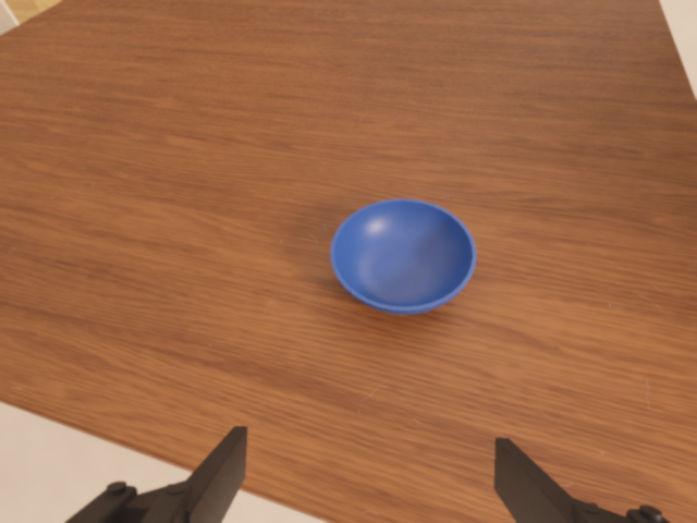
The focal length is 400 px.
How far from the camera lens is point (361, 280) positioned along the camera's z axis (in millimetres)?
338

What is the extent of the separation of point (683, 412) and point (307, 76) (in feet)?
1.808

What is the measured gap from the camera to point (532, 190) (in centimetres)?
39.8

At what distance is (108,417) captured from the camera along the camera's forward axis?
289mm

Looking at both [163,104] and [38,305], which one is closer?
[38,305]

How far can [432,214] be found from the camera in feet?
1.151

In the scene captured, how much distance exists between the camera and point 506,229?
1.212 ft

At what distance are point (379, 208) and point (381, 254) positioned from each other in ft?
0.133

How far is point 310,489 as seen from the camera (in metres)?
0.251

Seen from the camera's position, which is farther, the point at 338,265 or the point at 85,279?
the point at 85,279

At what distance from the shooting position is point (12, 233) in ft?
1.371

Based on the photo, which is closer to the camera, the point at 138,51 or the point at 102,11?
the point at 138,51

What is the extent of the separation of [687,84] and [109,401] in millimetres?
695

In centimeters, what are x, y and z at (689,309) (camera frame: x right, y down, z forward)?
(25.9, 3.7, 30.6)

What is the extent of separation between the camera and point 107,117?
548mm

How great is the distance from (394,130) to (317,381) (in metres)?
0.315

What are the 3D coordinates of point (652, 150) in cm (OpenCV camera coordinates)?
(31.7, -11.5, 42.0)
